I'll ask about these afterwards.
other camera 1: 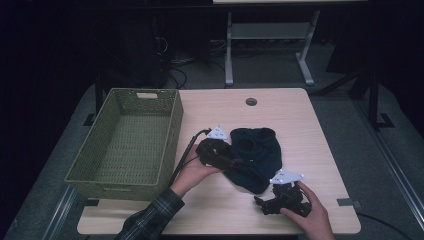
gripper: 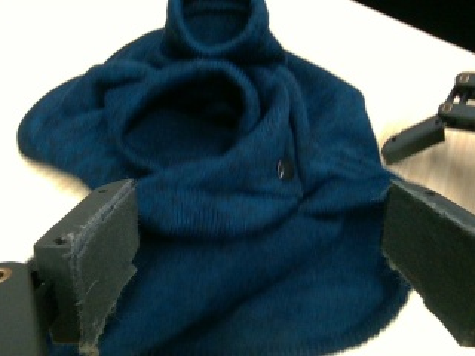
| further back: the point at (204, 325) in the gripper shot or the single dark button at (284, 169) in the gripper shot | The single dark button at (284, 169) in the gripper shot |
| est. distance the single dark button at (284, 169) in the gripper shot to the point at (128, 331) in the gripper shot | 11.2 cm |
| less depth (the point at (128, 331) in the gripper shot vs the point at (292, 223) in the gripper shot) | The point at (128, 331) in the gripper shot |
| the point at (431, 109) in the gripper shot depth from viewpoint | 28.3 cm |
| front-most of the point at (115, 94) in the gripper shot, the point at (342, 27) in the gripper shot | The point at (115, 94) in the gripper shot |
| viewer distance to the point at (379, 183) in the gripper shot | 19.2 cm |
